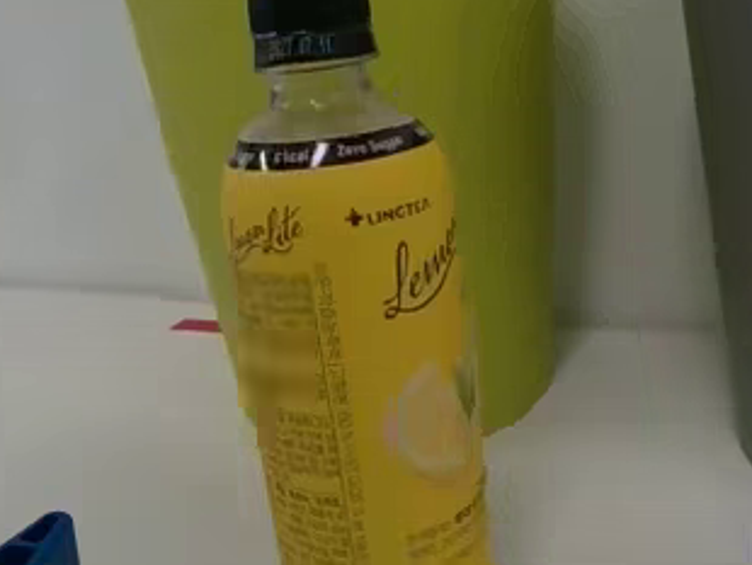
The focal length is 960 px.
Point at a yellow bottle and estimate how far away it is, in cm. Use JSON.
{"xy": [357, 367], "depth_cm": 23.4}
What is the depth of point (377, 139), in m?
0.228
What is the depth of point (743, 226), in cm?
34.3
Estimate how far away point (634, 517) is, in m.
0.362
